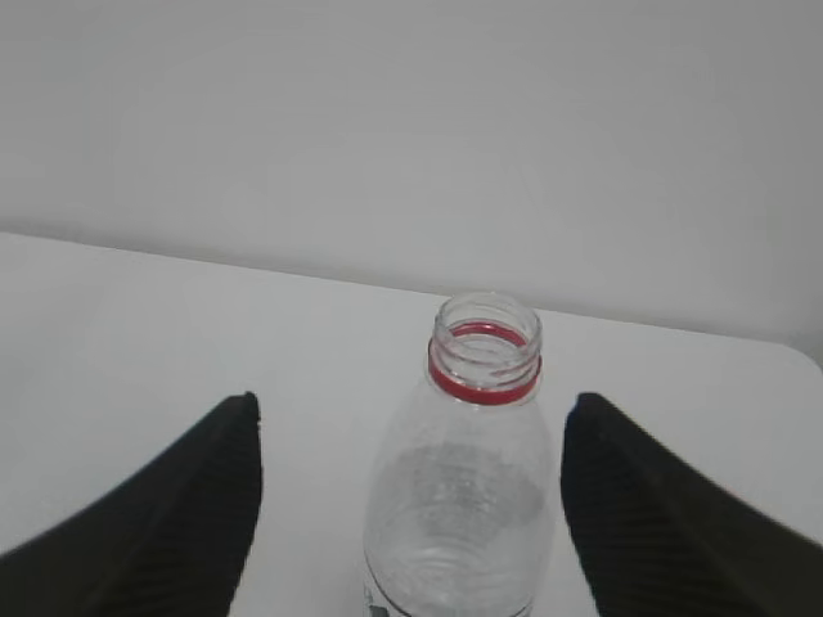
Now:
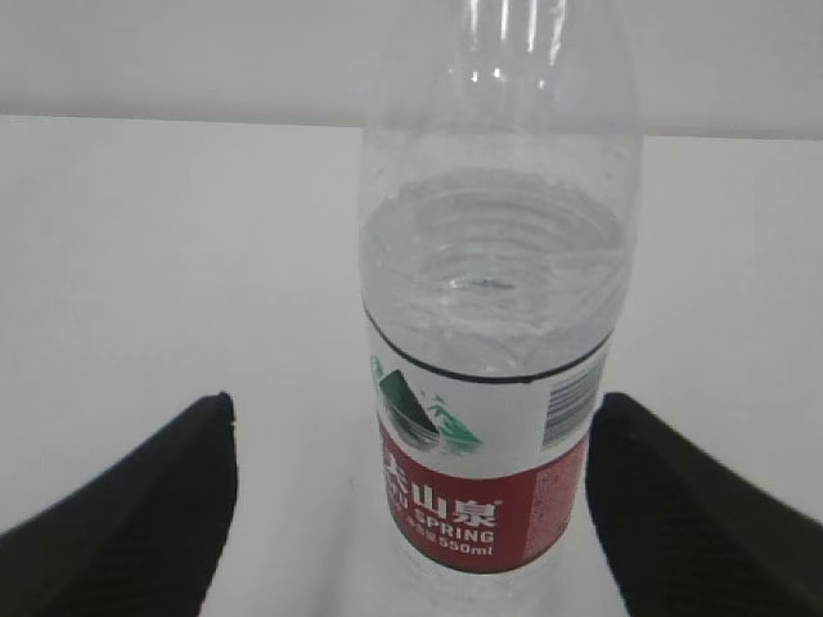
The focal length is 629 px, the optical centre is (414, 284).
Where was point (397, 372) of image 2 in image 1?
[384, 608]
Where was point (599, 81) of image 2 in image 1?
[570, 270]
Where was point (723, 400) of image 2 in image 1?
hidden
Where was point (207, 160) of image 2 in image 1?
[230, 305]
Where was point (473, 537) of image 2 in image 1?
out of view
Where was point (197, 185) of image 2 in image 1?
[219, 331]
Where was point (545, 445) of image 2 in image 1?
out of view
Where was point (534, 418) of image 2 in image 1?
out of view
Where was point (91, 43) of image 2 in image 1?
[141, 191]
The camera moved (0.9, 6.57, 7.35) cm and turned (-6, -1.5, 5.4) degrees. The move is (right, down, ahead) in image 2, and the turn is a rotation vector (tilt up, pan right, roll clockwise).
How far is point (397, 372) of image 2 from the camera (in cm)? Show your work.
Match in image 1: (384, 608)
Lens distortion: small
Corrected for the turn = (384, 608) rotated by (6, 1.5, -5.4) degrees = (428, 529)
Shift in y = 529 - 372 = 157 px
Pixels from centre = 529 - 284 = 245 px
Depth = (focal length * move down - pixels from centre * move ahead) / shift = (629 * 6.57 - 245 * 7.35) / 157 = (4132.53 - 1800.75) / 157 = 2331.78 / 157 = 14.9 cm
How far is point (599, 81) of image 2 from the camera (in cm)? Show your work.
Match in image 1: (570, 270)
Lens distortion: small
Corrected for the turn = (570, 270) rotated by (6, 1.5, -5.4) degrees = (584, 188)
Shift in y = 188 - 81 = 107 px
Pixels from centre = 188 - 284 = -96 px
Depth = (focal length * move down - pixels from centre * move ahead) / shift = (629 * 6.57 - (-96) * 7.35) / 107 = (4132.53 - (-705.6)) / 107 = 4838.13 / 107 = 45.2 cm
